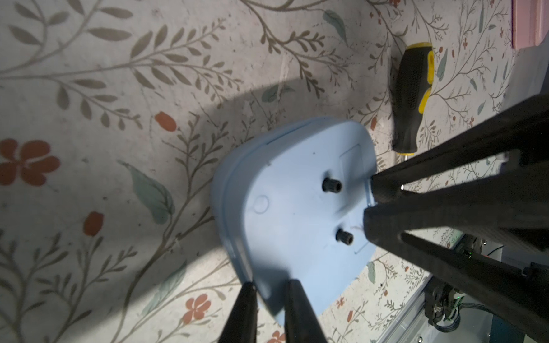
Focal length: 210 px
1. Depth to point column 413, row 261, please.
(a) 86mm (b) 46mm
a
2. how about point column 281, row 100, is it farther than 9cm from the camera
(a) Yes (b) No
a
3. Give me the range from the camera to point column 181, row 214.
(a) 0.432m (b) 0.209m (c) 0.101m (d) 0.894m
c
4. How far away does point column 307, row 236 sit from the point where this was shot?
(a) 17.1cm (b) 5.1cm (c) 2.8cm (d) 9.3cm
d
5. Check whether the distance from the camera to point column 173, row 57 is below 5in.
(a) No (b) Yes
b
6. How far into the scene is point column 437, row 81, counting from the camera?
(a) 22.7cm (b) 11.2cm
a
